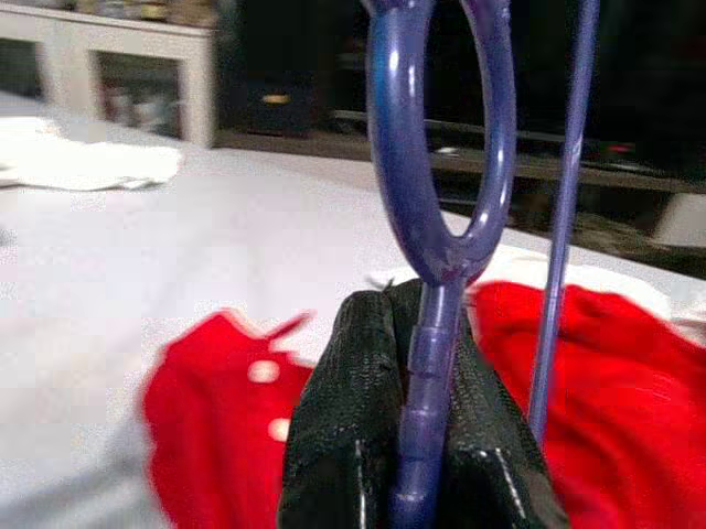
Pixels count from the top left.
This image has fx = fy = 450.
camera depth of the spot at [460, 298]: 65 millimeters
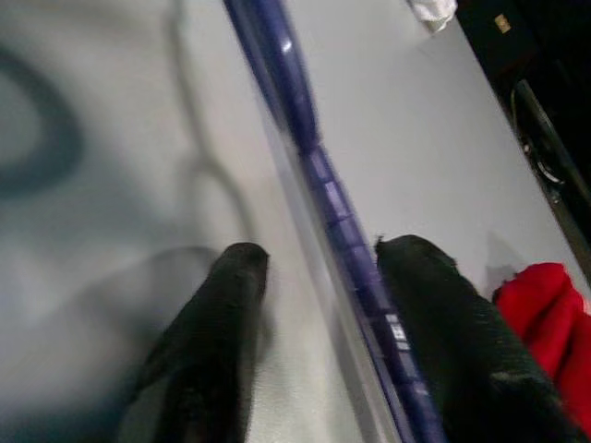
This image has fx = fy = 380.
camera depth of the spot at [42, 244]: 80 millimeters
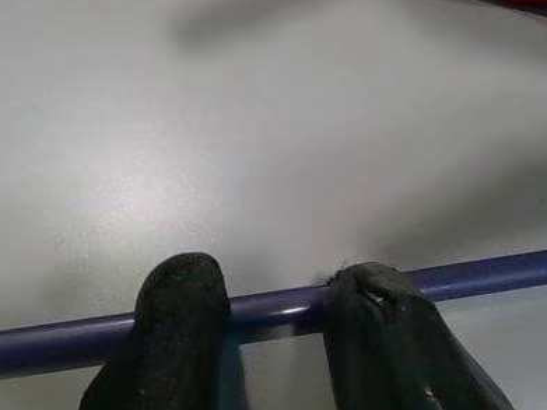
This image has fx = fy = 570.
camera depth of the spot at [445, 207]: 130 millimeters
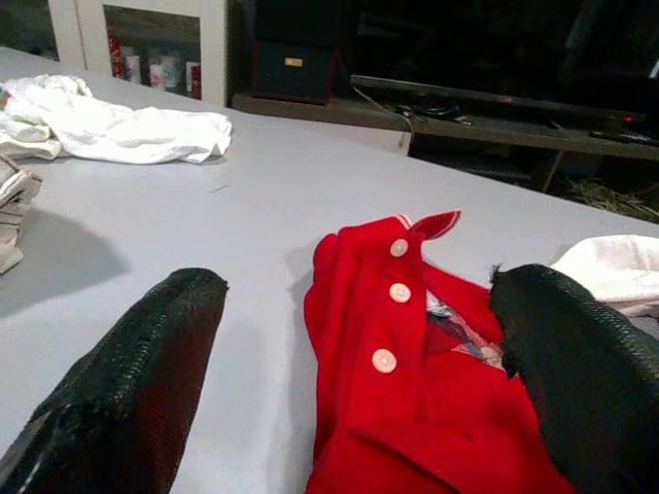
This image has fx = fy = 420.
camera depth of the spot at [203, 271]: 96 millimeters
